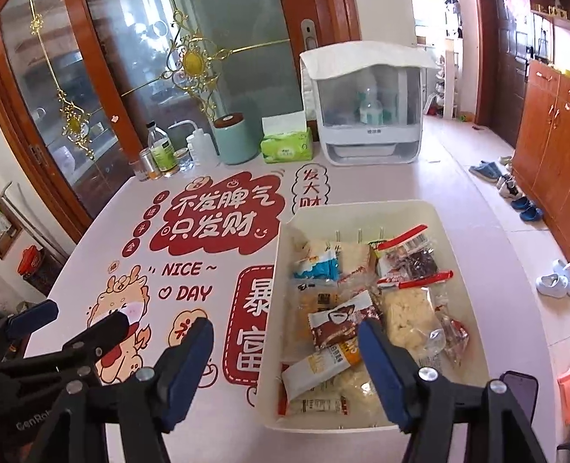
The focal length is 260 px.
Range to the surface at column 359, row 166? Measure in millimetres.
628
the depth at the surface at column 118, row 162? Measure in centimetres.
166.1
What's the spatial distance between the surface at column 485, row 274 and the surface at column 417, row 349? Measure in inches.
9.4
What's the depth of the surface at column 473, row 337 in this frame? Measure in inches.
8.6
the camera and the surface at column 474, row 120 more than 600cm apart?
no
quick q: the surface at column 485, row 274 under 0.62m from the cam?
yes
